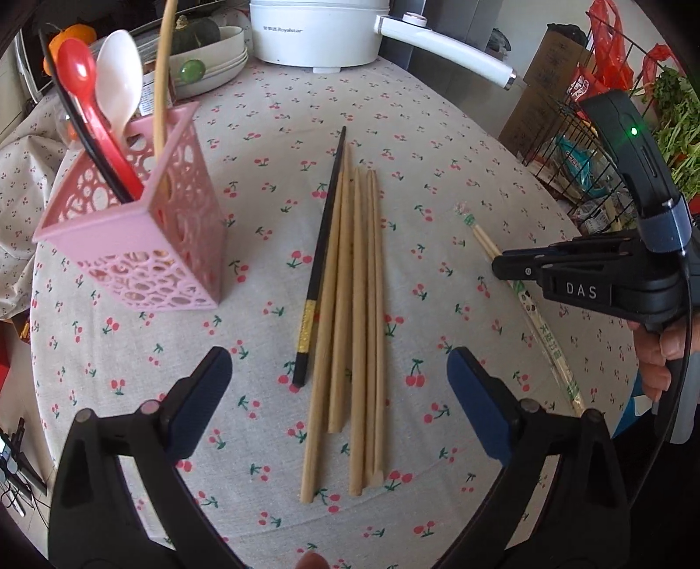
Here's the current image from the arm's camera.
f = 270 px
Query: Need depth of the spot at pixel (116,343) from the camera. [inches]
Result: It's 5 in away.
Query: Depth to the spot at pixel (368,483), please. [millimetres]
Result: 116 mm.
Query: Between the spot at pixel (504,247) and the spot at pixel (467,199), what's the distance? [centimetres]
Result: About 6 cm apart.
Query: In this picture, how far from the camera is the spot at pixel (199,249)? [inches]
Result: 5 in.
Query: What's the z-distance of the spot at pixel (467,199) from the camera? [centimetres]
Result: Roughly 23 cm.
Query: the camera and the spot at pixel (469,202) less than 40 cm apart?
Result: Yep
